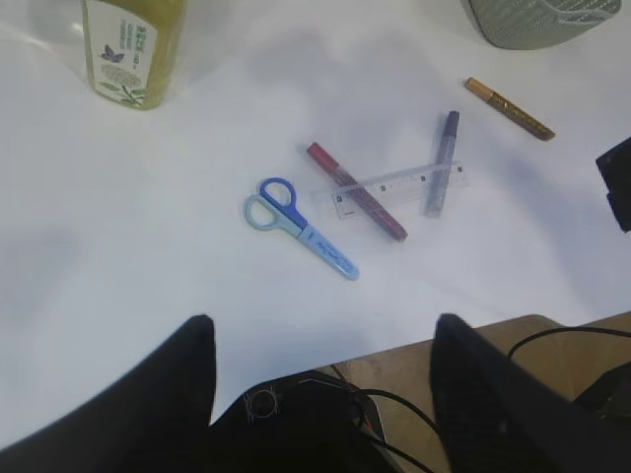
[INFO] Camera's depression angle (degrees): 65
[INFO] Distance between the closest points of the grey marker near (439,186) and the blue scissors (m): 0.104
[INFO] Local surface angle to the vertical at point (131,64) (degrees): 0
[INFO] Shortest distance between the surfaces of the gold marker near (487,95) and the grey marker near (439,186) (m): 0.049
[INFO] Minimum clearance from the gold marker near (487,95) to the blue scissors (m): 0.260
